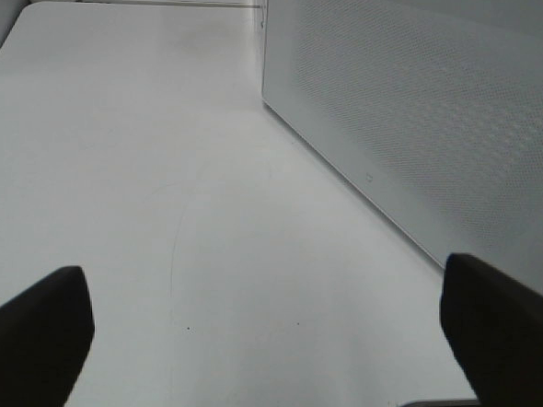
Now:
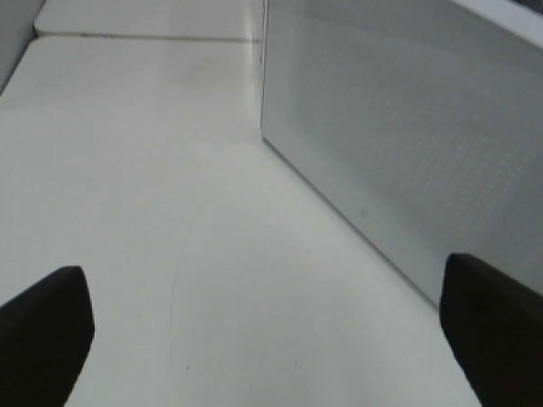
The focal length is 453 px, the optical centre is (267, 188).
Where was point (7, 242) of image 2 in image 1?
[6, 212]
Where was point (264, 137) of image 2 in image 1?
[266, 103]
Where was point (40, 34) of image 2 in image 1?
[33, 0]
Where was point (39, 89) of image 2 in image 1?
[33, 56]
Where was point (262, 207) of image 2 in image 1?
[265, 176]
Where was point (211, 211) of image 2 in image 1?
[212, 180]
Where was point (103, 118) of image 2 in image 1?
[100, 85]
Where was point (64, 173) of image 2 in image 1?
[62, 142]
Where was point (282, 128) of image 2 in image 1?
[284, 94]
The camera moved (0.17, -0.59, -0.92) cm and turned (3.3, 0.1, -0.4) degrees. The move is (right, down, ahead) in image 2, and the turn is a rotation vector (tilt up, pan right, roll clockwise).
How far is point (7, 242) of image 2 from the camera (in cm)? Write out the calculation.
Match in image 1: (6, 212)
Lens distortion: small
Without the rotation = (6, 212) rotated by (-3.3, -0.1, 0.4) degrees = (3, 236)
Disparity in y = 236 - 242 = -6 px, too small to triangulate
Depth ≈ 45.7 cm
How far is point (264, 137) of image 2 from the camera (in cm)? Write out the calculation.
Match in image 1: (266, 103)
Lens distortion: small
Without the rotation = (266, 103) rotated by (-3.3, -0.1, 0.4) degrees = (266, 130)
Disparity in y = 130 - 137 = -7 px, too small to triangulate
Depth ≈ 57.0 cm
